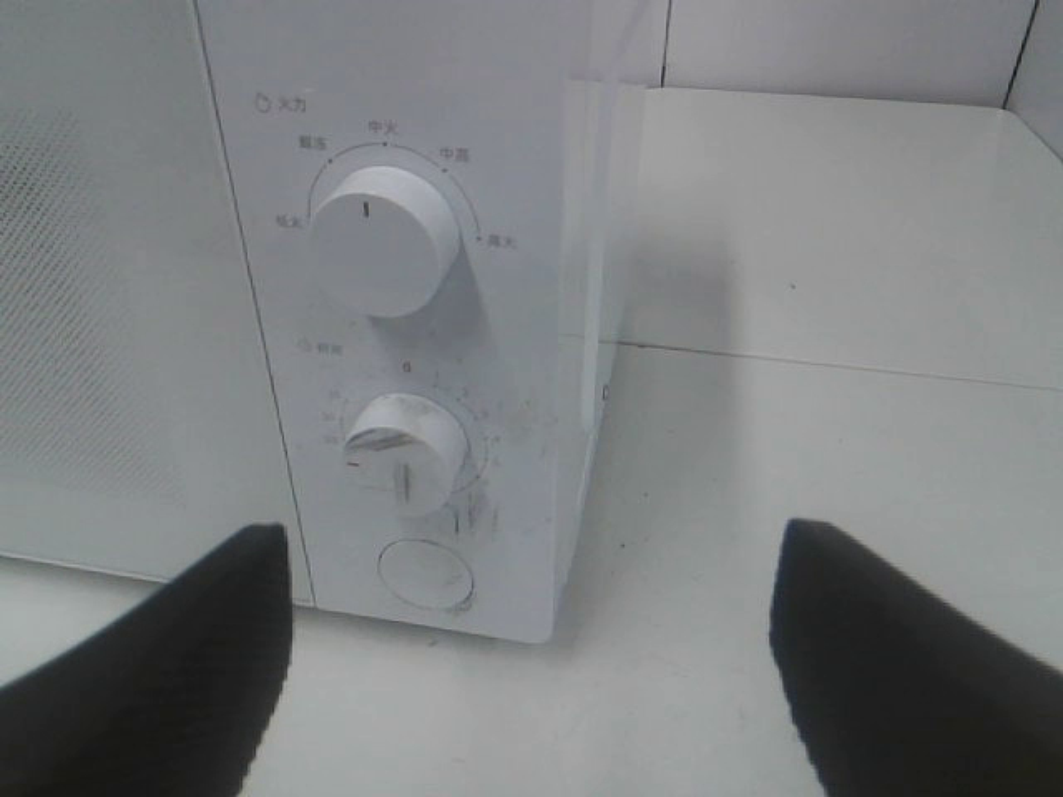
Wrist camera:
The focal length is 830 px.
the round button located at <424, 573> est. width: 0.04 m.
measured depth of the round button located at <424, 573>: 0.30 m.
